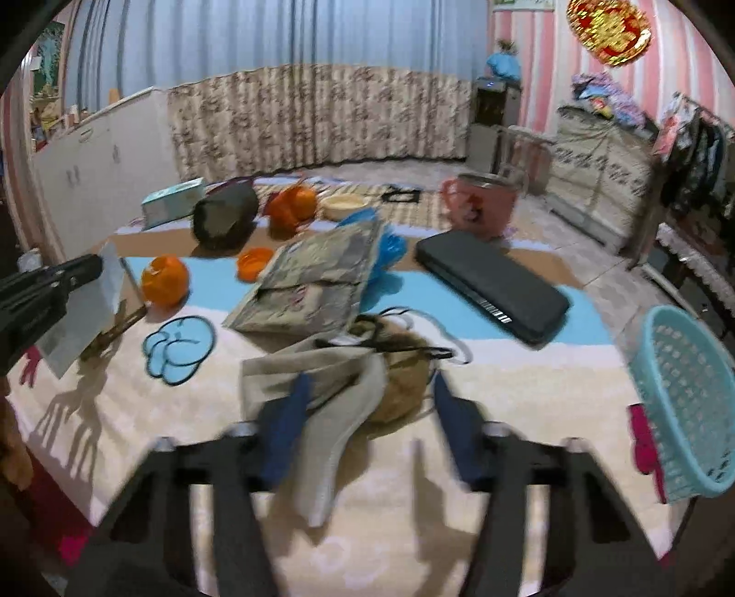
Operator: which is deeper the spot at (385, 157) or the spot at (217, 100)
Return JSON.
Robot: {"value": "spot at (385, 157)"}
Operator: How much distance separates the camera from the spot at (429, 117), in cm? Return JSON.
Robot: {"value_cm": 229.5}
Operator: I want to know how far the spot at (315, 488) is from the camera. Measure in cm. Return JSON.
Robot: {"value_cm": 9.1}
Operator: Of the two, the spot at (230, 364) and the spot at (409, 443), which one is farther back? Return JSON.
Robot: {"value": "spot at (230, 364)"}
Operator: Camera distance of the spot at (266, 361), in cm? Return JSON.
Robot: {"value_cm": 13.7}
